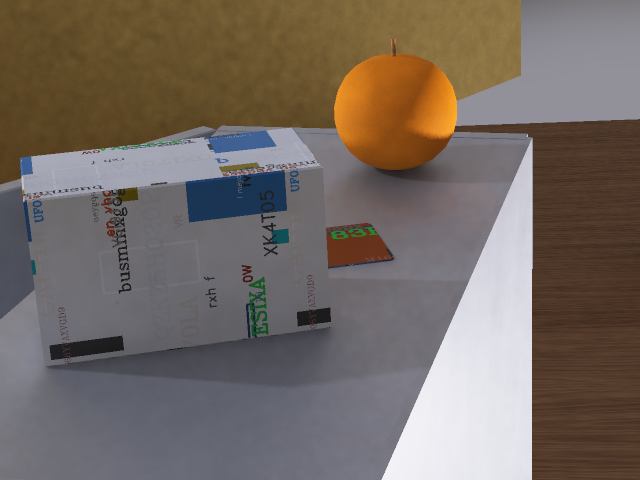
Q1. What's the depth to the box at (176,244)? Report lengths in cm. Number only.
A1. 58.8

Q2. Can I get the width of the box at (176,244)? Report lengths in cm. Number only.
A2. 12.3

